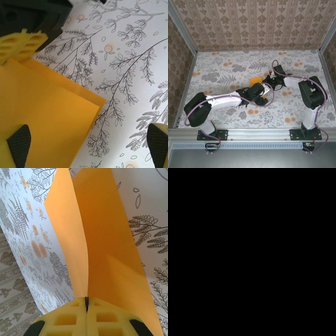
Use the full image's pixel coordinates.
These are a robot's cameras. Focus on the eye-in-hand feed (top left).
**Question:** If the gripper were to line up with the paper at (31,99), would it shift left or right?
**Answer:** Left!

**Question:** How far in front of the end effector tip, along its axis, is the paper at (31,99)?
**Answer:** Estimated 4.9 cm.

